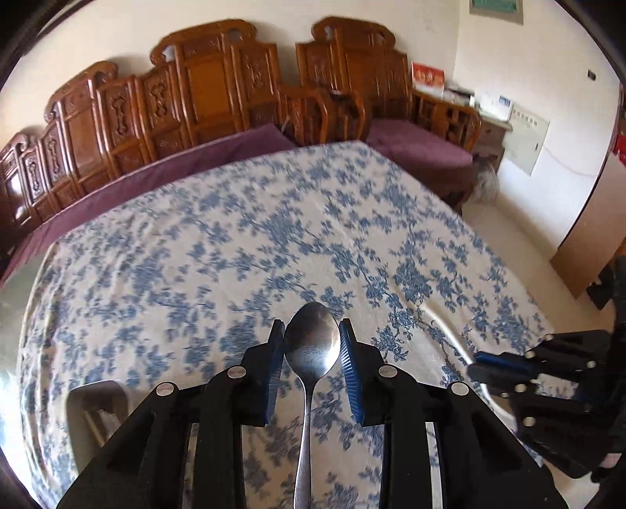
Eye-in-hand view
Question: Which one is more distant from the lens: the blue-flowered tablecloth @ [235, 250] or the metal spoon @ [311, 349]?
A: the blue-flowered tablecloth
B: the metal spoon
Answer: A

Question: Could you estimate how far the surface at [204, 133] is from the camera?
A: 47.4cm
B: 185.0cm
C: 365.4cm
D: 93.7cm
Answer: D

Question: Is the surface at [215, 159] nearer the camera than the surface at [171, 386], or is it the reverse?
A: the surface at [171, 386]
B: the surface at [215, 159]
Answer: A

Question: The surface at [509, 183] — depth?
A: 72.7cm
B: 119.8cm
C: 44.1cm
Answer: B

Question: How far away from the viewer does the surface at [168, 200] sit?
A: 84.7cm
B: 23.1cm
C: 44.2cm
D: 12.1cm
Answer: C

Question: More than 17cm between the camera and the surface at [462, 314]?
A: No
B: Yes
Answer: B

